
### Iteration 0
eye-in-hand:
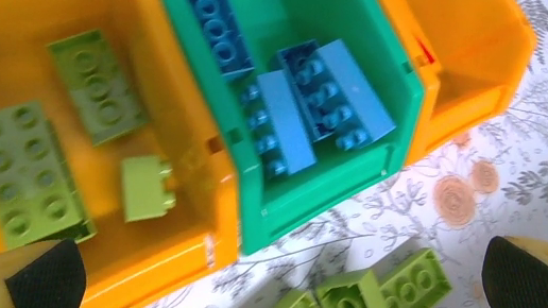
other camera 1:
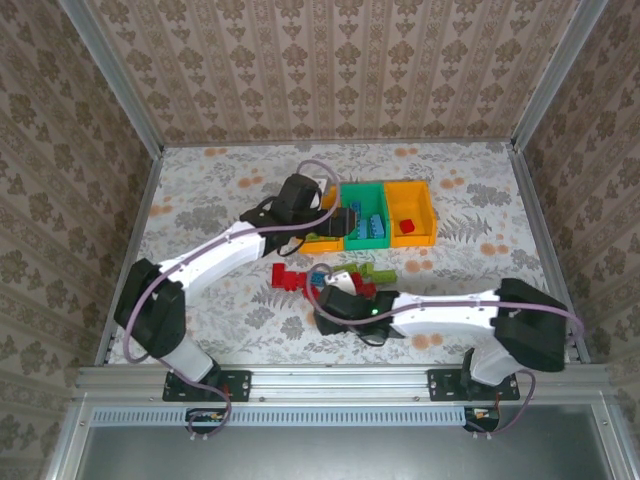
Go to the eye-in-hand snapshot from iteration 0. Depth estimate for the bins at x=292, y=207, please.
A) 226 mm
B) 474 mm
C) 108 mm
A

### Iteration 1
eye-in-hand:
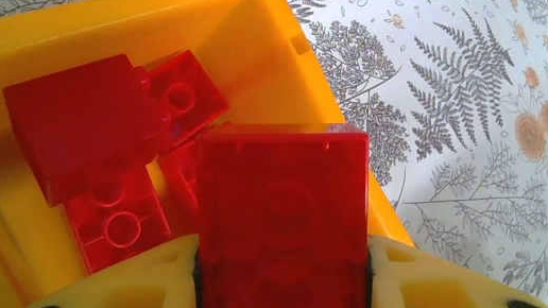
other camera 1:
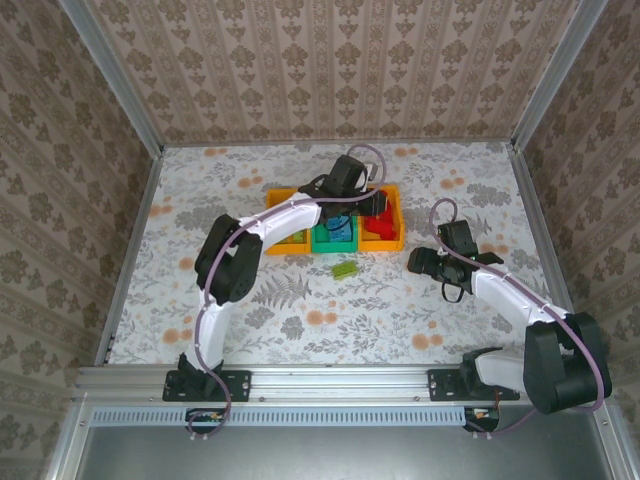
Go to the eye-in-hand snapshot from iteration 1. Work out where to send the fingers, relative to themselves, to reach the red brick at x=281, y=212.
0 mm to the left, 19 mm up and 7 mm back
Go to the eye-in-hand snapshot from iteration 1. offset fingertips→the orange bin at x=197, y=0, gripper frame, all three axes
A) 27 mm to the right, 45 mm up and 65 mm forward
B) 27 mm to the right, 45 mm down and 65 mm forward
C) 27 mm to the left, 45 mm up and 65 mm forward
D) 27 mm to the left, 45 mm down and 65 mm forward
C
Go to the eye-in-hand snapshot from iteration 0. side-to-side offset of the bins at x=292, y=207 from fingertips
8 mm to the right
